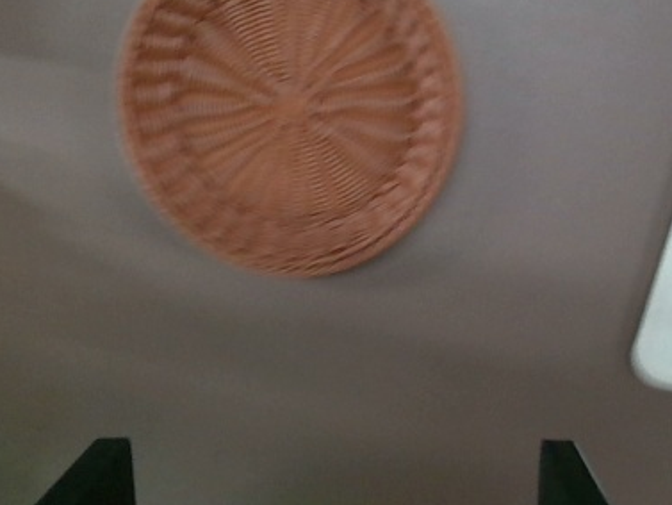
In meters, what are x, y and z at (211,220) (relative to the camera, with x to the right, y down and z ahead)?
(-0.111, -0.029, 0.635)

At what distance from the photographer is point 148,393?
722 mm

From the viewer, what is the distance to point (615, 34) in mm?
575

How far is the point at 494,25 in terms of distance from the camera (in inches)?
23.16

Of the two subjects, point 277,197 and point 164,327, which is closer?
point 277,197

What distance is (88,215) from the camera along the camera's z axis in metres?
0.686

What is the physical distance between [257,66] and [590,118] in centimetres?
30.0

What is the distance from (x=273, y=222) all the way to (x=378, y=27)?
7.78 inches

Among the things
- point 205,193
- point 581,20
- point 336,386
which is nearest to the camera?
point 581,20

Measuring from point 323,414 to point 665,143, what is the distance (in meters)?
0.414

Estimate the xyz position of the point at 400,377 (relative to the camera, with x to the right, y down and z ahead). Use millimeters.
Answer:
(64, 122, 678)

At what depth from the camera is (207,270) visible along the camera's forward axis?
2.236ft

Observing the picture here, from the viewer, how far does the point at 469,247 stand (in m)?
0.637

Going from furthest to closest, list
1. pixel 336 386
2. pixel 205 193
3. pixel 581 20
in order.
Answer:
1. pixel 336 386
2. pixel 205 193
3. pixel 581 20

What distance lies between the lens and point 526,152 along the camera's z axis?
610mm

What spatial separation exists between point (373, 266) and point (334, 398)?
14.2cm

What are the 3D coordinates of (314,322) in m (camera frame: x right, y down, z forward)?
(-0.020, 0.067, 0.678)

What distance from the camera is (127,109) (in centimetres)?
60.6

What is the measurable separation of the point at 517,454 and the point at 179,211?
40.0 centimetres

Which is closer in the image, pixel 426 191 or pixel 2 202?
pixel 426 191

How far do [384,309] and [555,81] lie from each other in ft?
0.862

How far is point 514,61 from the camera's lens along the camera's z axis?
0.593 meters

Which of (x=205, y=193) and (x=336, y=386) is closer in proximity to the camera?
(x=205, y=193)
